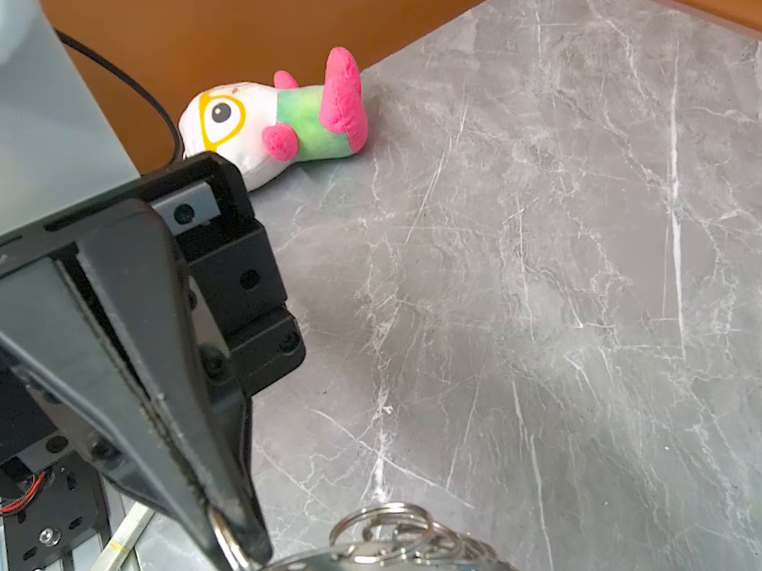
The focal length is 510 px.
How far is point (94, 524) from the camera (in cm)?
36.4
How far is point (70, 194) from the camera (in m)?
0.137
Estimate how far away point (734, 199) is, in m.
0.411
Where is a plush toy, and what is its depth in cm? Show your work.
Position in the image: (269, 128)
Opposite edges: (186, 153), (361, 96)
Apparent size = sqrt((361 - 186)**2 + (153 - 96)**2) = 184 px
Physical size ~ 17.5 cm
Depth = focal length * physical size / apparent size = 510 * 17.5 / 184 = 48.5 cm
